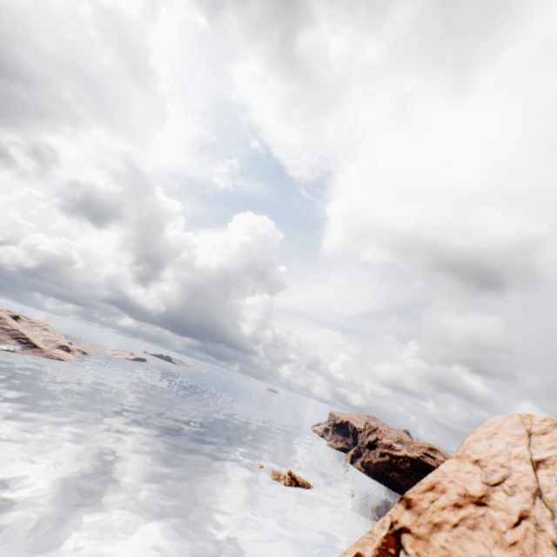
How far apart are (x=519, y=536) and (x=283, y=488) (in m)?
41.9

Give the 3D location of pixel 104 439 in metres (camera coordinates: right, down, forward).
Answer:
(-34.21, 31.65, 54.59)

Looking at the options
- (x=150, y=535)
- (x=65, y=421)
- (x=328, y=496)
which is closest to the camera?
(x=150, y=535)

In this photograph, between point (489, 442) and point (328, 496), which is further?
point (328, 496)

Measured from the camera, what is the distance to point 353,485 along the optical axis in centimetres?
7712

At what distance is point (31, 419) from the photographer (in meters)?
53.0

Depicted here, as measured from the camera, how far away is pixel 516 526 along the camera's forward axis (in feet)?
102

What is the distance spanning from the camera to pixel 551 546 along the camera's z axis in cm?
2778

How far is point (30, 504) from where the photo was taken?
105 ft

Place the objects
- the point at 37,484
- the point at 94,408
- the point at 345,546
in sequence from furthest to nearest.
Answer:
the point at 94,408
the point at 345,546
the point at 37,484

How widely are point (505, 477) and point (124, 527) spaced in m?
47.5

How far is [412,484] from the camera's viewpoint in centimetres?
7919

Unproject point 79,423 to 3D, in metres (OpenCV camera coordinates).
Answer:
(-41.79, 30.45, 58.53)

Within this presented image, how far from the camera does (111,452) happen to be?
50.7 meters

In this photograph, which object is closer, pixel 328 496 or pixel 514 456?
pixel 514 456

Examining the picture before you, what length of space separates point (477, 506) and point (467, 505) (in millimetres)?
1169

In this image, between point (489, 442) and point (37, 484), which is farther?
point (489, 442)

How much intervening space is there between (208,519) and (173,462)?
17850 mm

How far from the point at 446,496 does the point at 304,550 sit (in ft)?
71.1

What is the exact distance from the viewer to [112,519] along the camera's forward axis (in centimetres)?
3397

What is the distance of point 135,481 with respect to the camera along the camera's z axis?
143 feet

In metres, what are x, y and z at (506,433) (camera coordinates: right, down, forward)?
(32.53, 22.12, 39.66)

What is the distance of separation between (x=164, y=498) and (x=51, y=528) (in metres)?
15.4
